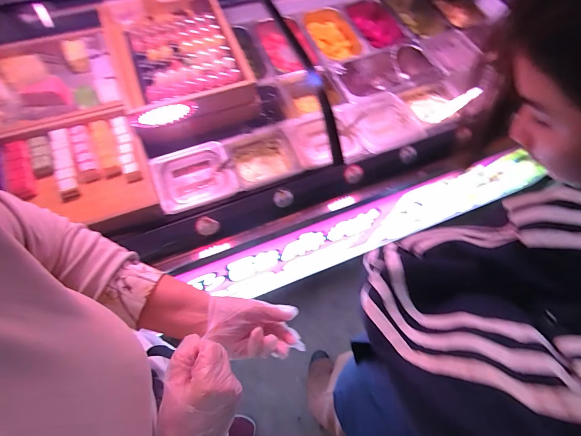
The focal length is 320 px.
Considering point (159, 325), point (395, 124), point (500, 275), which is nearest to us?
point (500, 275)

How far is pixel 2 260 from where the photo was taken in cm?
23.0

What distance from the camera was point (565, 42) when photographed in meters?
0.257

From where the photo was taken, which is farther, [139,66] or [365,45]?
[365,45]

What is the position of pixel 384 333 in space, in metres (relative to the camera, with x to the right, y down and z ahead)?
(0.071, 0.088, 0.247)

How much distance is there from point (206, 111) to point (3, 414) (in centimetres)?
69.3

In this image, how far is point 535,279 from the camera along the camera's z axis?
0.236m

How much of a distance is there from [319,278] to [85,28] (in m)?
1.243

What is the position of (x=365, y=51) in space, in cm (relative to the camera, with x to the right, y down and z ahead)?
(24.6, -54.3, 106.1)

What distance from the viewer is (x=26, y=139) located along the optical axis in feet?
2.417

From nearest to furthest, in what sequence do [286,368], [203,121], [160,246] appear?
[160,246], [203,121], [286,368]

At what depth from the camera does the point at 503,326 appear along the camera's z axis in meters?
0.199

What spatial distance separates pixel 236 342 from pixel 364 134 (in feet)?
2.139

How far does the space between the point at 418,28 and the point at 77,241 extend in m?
1.453

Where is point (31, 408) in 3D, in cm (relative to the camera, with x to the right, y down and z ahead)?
(-17.0, 12.6, 21.3)

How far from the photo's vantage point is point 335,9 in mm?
1142

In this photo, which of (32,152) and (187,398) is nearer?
(187,398)

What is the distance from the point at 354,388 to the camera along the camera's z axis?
555mm

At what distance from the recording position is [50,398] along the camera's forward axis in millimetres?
226

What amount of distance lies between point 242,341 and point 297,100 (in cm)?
81.5

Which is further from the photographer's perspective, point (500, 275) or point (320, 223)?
point (320, 223)

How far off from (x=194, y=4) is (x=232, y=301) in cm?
82.2

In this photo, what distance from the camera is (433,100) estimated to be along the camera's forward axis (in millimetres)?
1012
